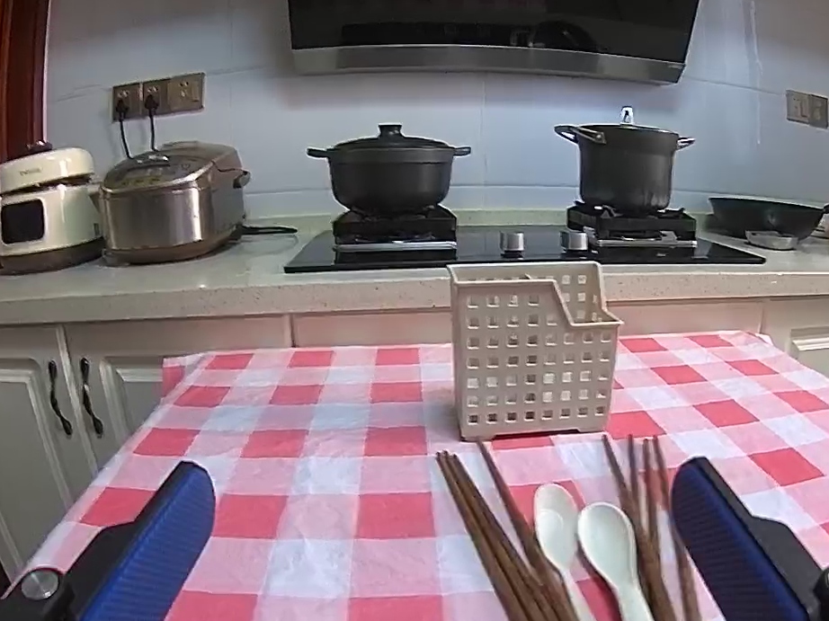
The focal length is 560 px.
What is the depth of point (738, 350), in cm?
70.4
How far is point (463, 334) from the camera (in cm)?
46.4
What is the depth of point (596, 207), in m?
1.033
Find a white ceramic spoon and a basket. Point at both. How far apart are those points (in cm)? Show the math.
White ceramic spoon: at (608, 541), depth ≈ 32.8 cm
Basket: at (533, 330), depth ≈ 46.8 cm
Offset across the image ≈ 13.7 cm
Depth offset = 46.8 − 32.8 = 14.0 cm
Distance = √(offset across the image² + depth offset²) = √(13.7² + 14.0²) = 19.6 cm
